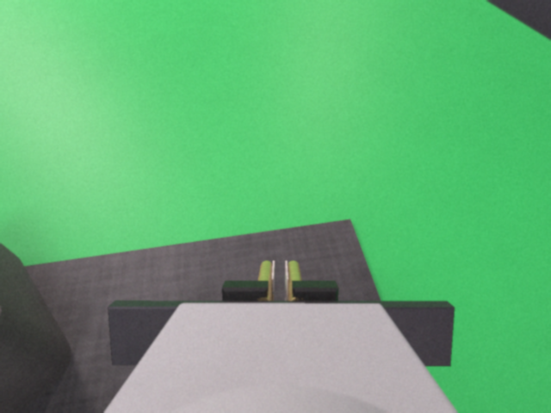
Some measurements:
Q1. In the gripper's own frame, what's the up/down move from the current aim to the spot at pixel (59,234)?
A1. up 1.0 centimeters

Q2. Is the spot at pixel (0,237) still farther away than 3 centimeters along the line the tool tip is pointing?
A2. yes

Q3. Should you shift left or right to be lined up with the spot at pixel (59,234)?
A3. left

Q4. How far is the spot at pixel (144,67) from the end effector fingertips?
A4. roughly 31.0 centimeters

